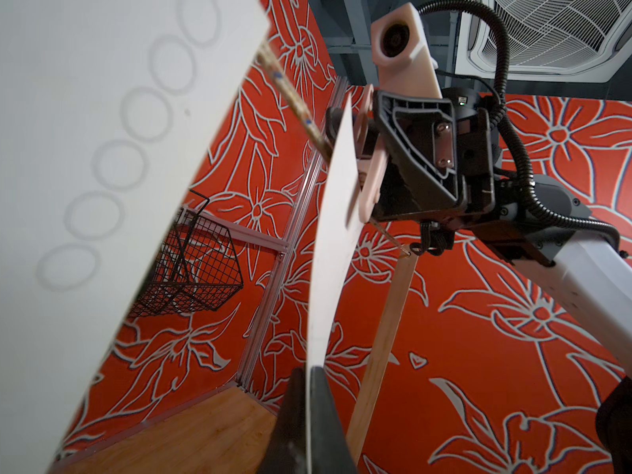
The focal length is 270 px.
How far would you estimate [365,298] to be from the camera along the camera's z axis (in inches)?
29.15

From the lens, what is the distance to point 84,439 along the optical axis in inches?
17.36

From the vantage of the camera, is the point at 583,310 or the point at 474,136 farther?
the point at 583,310

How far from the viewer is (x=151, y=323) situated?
0.502 meters

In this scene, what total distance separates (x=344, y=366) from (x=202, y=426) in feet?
1.183

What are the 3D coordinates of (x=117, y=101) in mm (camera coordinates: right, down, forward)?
(-33, -21, 42)

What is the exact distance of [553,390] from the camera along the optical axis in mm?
569

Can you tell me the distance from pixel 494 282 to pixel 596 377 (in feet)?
0.754

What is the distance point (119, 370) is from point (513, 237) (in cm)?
61.4

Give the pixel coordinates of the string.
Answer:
(297, 103)

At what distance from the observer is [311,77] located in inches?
28.64

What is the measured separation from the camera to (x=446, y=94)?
0.205m

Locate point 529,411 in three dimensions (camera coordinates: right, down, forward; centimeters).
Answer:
(44.4, 34.2, 57.9)

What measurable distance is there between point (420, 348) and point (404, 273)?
0.352m

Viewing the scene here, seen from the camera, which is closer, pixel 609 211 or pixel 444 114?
pixel 444 114

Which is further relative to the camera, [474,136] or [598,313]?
[598,313]

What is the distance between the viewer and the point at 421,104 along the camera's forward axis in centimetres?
16.2

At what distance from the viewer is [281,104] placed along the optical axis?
0.648 m

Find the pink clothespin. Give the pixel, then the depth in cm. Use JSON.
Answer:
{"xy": [370, 184], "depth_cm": 14.6}
